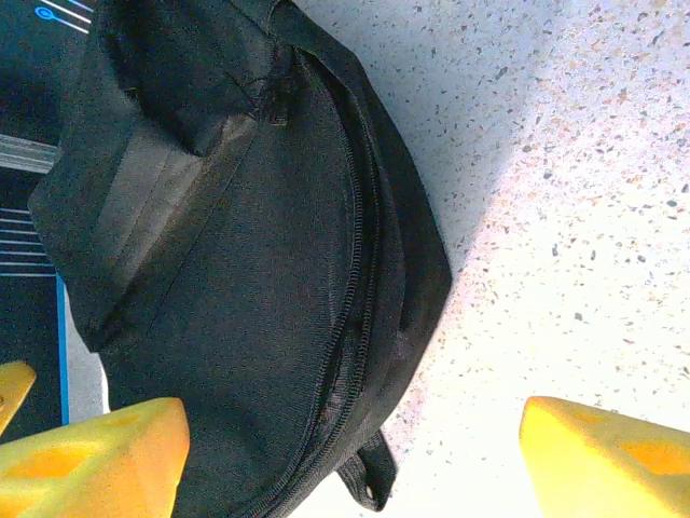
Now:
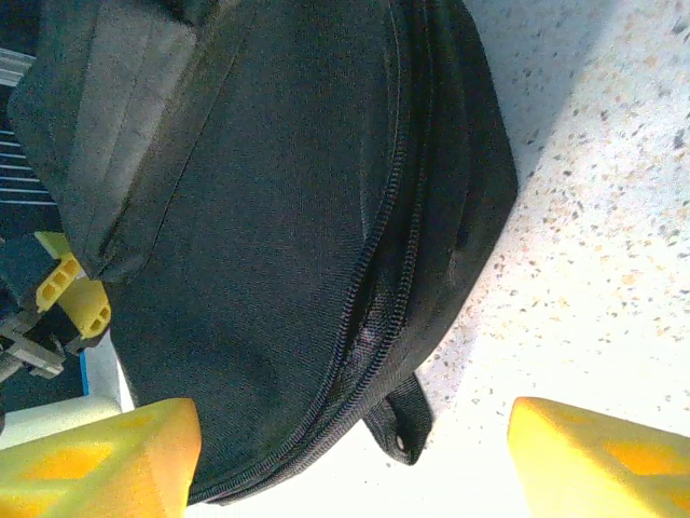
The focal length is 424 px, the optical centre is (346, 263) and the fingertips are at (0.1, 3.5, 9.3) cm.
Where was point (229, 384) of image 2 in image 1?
[220, 445]
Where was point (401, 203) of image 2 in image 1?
[358, 295]
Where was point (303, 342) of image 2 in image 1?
[283, 407]
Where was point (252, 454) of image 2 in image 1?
[244, 502]
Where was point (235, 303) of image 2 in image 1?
[225, 376]
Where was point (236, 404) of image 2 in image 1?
[227, 462]
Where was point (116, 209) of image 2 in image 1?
[122, 292]
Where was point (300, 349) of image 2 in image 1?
[281, 412]
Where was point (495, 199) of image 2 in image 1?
[433, 290]
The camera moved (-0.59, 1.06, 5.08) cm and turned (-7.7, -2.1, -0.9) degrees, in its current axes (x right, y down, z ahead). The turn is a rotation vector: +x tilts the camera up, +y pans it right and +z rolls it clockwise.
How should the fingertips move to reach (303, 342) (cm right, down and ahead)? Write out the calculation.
In image 1: (283, 407)
Lens distortion: small
Without the rotation = (283, 407) rotated by (7.7, 2.1, 0.9) degrees = (299, 345)
Shift in x = 299 - 303 = -4 px, too small to triangulate
Estimated depth ≈ 17.9 cm
Right of the camera = (x - centre x) · depth / focal length = (303 - 346) · 17.9 / 424 = -1.8 cm
Down from the camera = (y - centre y) · depth / focal length = (342 - 263) · 17.9 / 424 = 3.3 cm
Offset = (right, down, depth) - fingertips = (-1.8, 3.3, 17.9) - (0.1, 3.5, 9.3) = (-1.9, -0.2, 8.6) cm
Between the fingers? no
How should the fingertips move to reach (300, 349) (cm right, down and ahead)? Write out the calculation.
In image 1: (281, 412)
Lens distortion: small
Without the rotation = (281, 412) rotated by (7.7, 2.1, 0.9) degrees = (297, 349)
Shift in x = 297 - 300 = -3 px, too small to triangulate
Estimated depth ≈ 18.0 cm
Right of the camera = (x - centre x) · depth / focal length = (300 - 346) · 18.0 / 424 = -2.0 cm
Down from the camera = (y - centre y) · depth / focal length = (349 - 263) · 18.0 / 424 = 3.7 cm
Offset = (right, down, depth) - fingertips = (-2.0, 3.7, 18.0) - (0.1, 3.5, 9.3) = (-2.1, 0.2, 8.7) cm
Between the fingers? no
